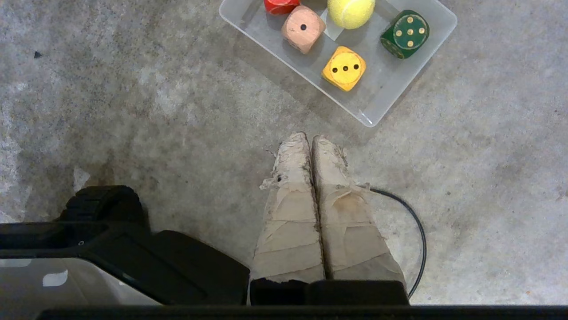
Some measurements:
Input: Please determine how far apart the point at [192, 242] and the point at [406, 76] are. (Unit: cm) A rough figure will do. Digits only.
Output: 45
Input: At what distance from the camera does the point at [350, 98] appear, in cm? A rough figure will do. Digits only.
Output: 46
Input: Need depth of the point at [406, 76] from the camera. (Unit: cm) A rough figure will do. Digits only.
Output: 40
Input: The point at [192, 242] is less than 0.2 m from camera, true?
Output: no
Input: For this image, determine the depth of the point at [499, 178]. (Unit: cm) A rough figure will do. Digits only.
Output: 48
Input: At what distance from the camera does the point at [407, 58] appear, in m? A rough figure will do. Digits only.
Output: 0.40
